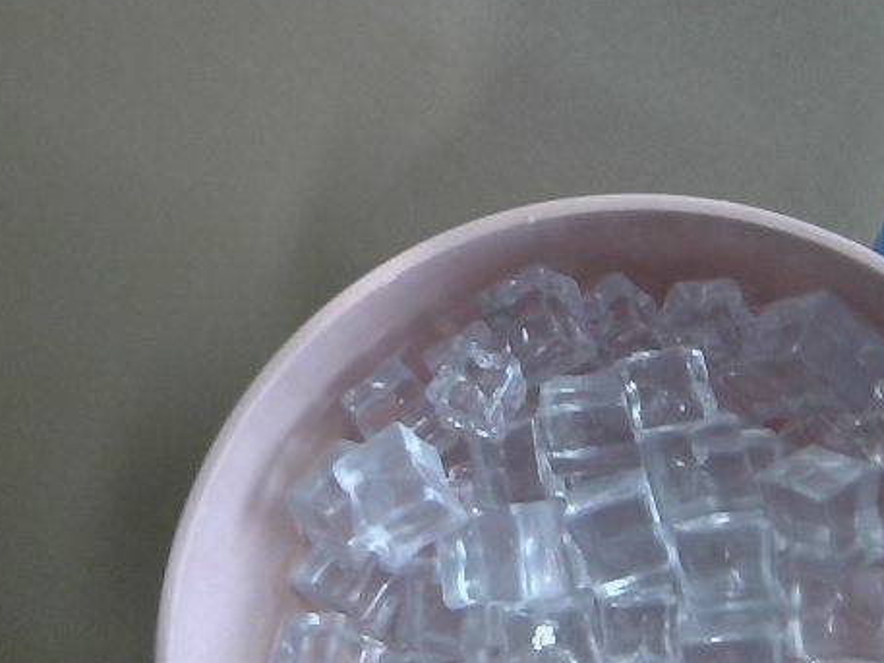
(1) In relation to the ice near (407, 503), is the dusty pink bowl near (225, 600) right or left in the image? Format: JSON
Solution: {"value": "left"}
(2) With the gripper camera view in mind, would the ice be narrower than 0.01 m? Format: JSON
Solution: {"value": false}
